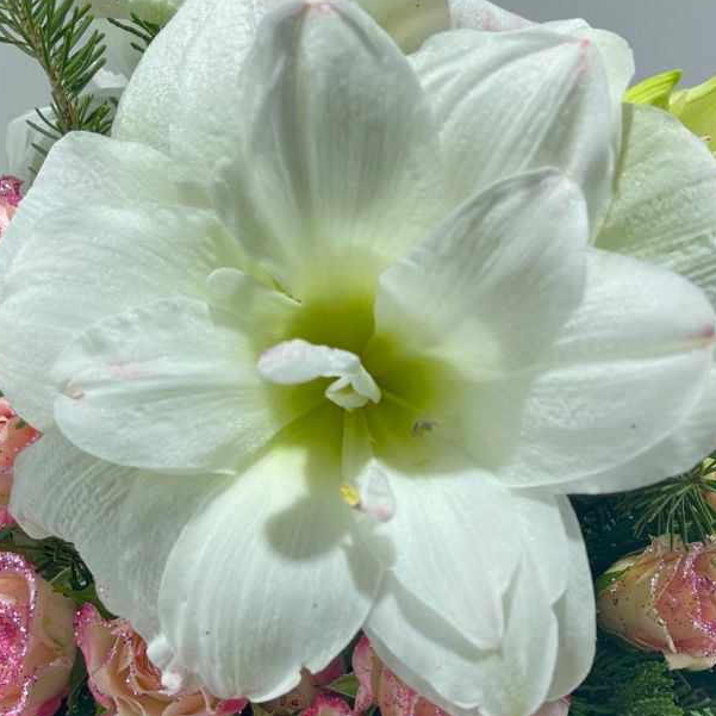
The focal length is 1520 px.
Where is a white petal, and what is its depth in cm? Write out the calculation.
Location: (328, 153)
Endpoints: (328, 298), (330, 2)
Span in the image = sqrt((330 - 328)^2 + (298 - 2)^2) = 296 px
Physical span ≈ 6.4 cm
Distance = focal length * physical span / span in the image = 1520 * 6.4 / 296 = 32.9 cm
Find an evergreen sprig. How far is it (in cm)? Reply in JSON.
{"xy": [36, 27], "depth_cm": 41.6}
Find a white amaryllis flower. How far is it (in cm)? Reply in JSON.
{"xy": [366, 338], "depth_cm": 35.9}
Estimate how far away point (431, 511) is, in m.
0.334
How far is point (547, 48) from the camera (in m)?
0.328
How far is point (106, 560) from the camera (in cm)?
35.3
